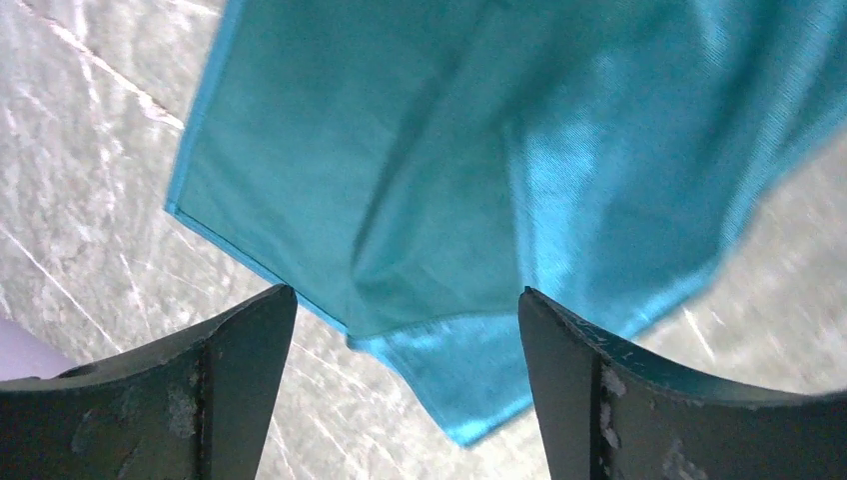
Euclidean distance to the cloth at pixel (x=448, y=152) from fingertips (cm):
8.2
